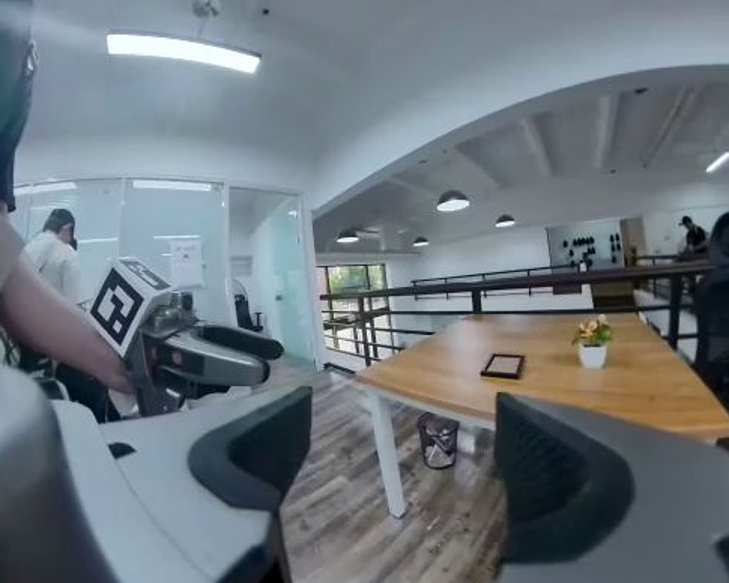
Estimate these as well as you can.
**Tell me the distance between point (x=229, y=256) and point (x=338, y=493). Report lengths in centimetres. Digits only.**
239.5

**Q: distance between point (x=391, y=379) and point (x=369, y=459) in centimetres? Digits only.**
95.3

**closer one? point (x=451, y=453) / point (x=369, y=459)**
point (x=451, y=453)

**Give me the range from the camera to point (x=229, y=256). Report lengths in centimetres. Digits only.**
235.6

**How far would I have to move to get from point (x=444, y=347) to point (x=451, y=453) in a straight line in centimetres? Digits only.**
73.1

**Would point (x=338, y=493) be more than 40 centimeters from the camera in this shot?**
Yep.

**What's the distance from my viewpoint to point (x=391, y=379) in centimetres? Digits only.**
69.0

